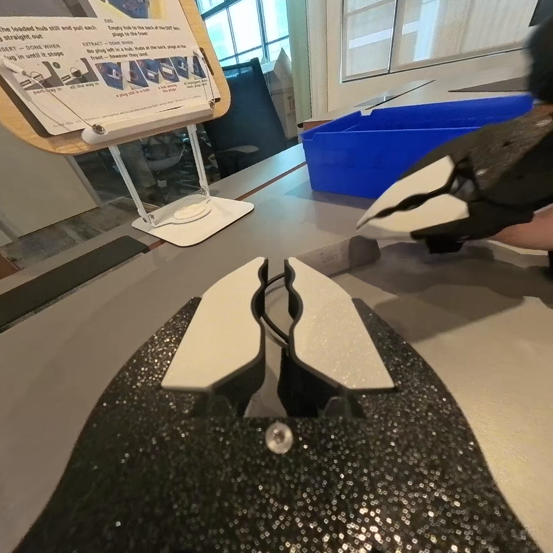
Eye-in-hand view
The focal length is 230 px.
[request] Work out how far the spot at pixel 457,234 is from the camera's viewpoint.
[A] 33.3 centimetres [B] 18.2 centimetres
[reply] [B]
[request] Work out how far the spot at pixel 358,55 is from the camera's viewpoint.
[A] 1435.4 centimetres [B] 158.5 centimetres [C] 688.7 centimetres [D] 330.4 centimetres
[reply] [D]
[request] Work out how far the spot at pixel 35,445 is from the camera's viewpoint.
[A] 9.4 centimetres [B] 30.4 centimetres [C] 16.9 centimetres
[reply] [C]
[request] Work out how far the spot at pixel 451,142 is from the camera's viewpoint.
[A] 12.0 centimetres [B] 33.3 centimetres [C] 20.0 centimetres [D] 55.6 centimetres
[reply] [C]
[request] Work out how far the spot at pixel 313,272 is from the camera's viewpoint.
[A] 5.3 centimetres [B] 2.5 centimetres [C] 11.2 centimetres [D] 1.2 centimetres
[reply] [C]
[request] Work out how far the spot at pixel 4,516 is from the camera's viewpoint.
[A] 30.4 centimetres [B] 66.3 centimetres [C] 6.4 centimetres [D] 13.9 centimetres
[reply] [D]
